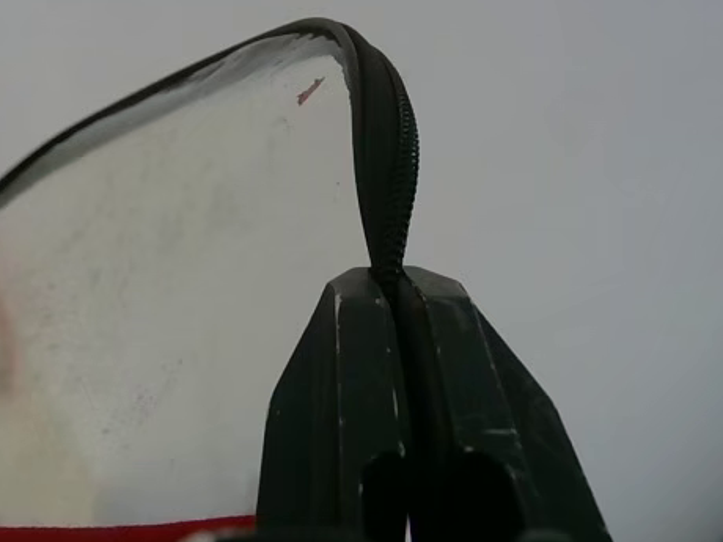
spatial distance the point at x=568, y=473 to the point at x=415, y=296 (inches): 1
spatial distance the point at x=445, y=434 to the point at x=442, y=291 (inches): 1
spatial distance the point at x=340, y=302 to the point at x=495, y=398 (inches): 1
camera-to-point at x=442, y=291 distance (inches): 3
estimated depth of the point at x=495, y=398 (inches): 3
distance camera to the point at x=340, y=302 (inches): 3
the point at x=415, y=296 z-depth (inches): 3
the point at x=467, y=318 camera depth (inches): 3
